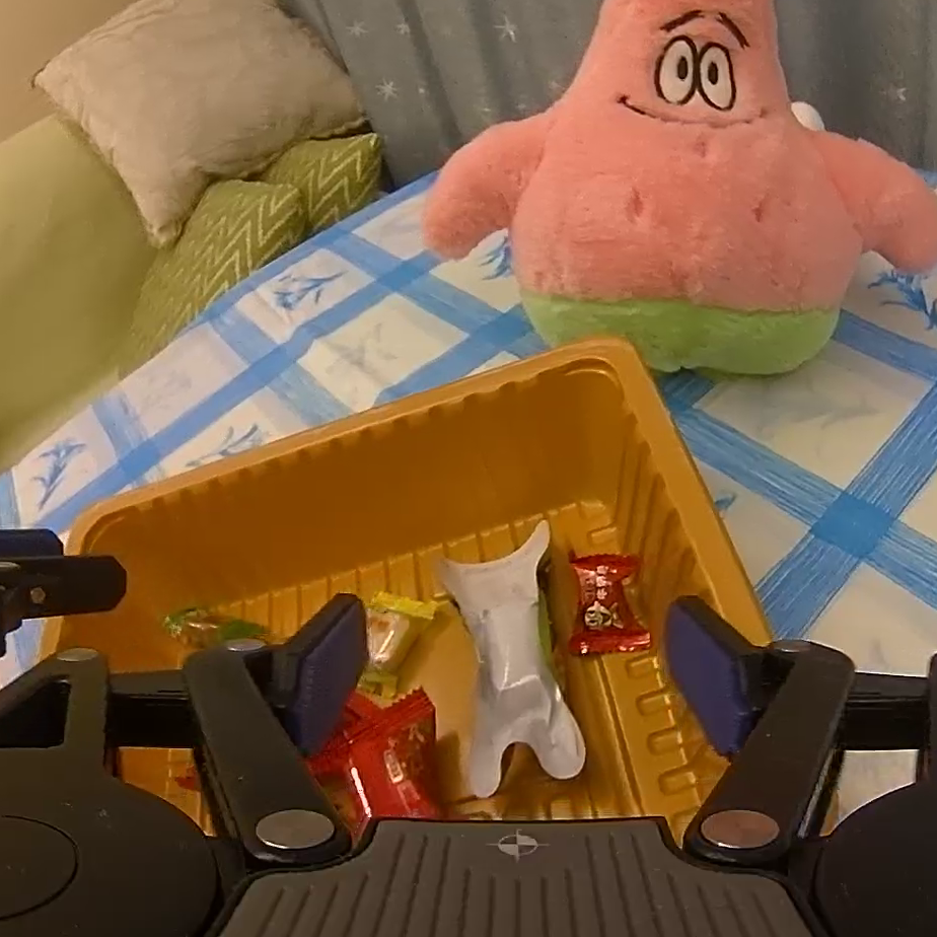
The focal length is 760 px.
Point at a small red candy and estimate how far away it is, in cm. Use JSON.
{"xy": [605, 604], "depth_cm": 27.6}
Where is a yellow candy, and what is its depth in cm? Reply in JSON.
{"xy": [391, 632], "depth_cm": 29.6}
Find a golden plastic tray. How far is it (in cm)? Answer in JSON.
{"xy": [356, 458], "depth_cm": 31.5}
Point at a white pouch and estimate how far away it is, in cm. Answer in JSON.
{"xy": [512, 670], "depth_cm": 25.8}
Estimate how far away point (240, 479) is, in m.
0.31
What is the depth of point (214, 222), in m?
0.98
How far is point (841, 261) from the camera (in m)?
0.31
